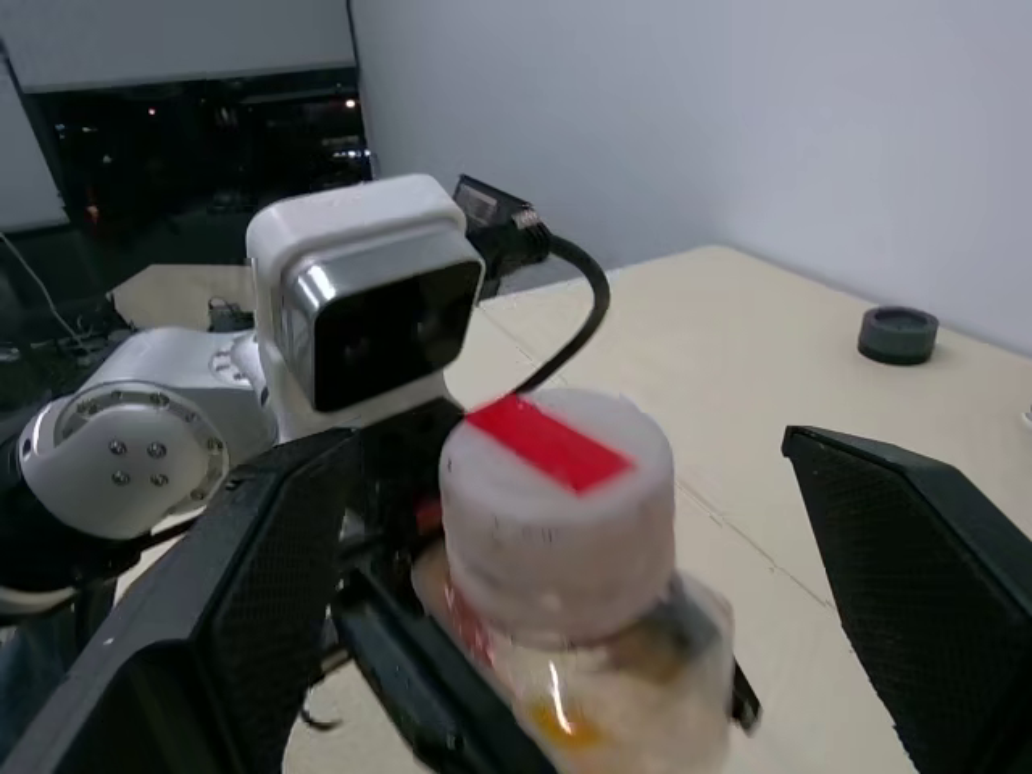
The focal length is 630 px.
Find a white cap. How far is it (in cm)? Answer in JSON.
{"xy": [550, 560], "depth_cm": 9.7}
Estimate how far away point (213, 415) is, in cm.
22.3
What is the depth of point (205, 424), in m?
0.223
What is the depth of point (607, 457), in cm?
10.3
